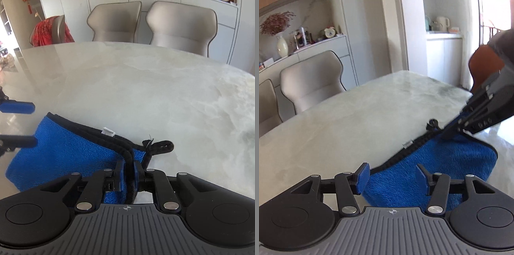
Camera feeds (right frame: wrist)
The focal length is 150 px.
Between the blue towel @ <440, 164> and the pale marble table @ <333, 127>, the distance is 263 mm.
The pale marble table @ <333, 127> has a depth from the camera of 347 mm.
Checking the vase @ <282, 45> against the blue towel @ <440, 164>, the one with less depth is the blue towel.
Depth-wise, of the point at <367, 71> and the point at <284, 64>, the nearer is the point at <284, 64>.
